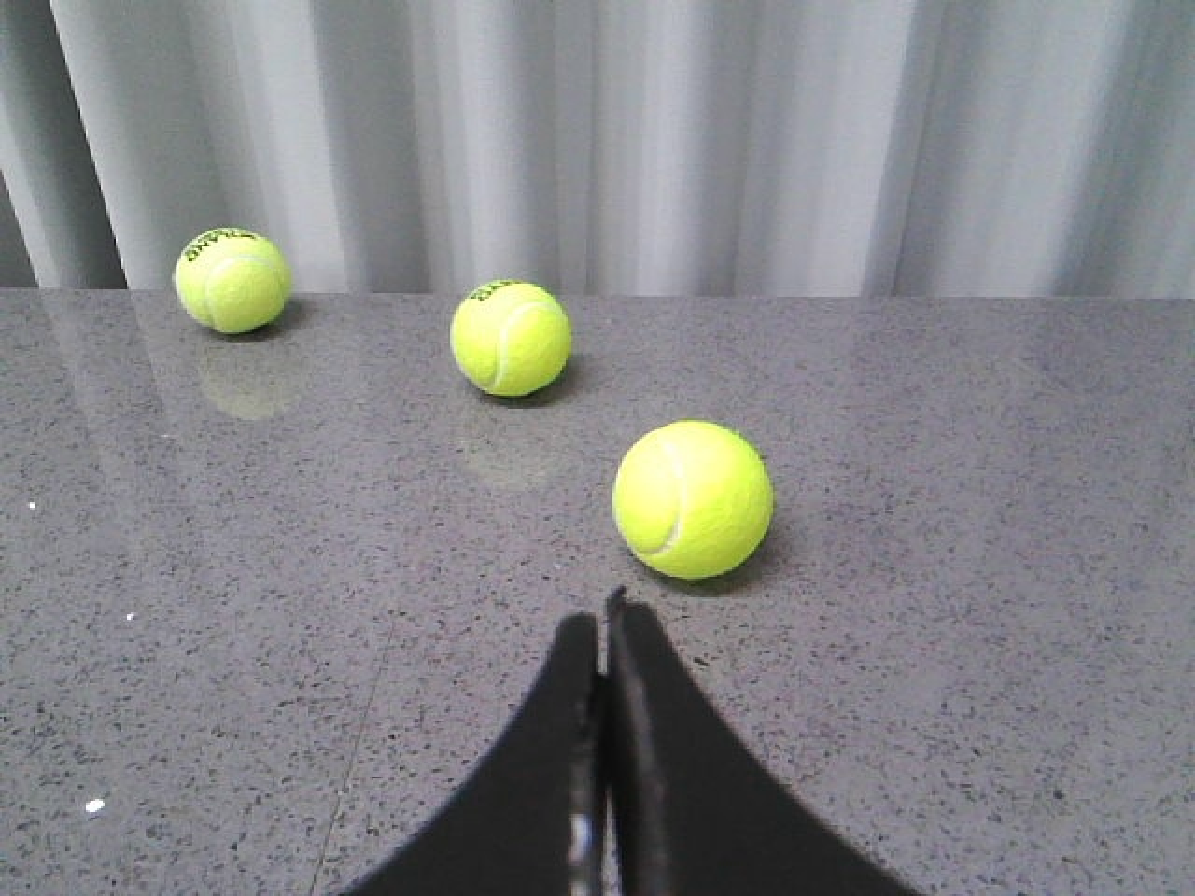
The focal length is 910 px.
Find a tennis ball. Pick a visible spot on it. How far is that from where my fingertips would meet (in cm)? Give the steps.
Where the fingertips would meet: pixel (609, 676), depth ≈ 11.7 cm
Tennis ball: pixel (691, 484), depth ≈ 36.3 cm
Ahead = object depth − fingertip depth = 36.3 − 11.7 = 24.6 cm
Right of the fingertips ≈ 3.4 cm
Down from the fingertips ≈ -1.0 cm
Total distance = √(ahead² + right² + down²) = √(24.6² + 3.4² + (-1.0)²) = 24.9 cm
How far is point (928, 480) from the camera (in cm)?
46.5
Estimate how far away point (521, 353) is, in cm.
50.6
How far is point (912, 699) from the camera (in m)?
0.34
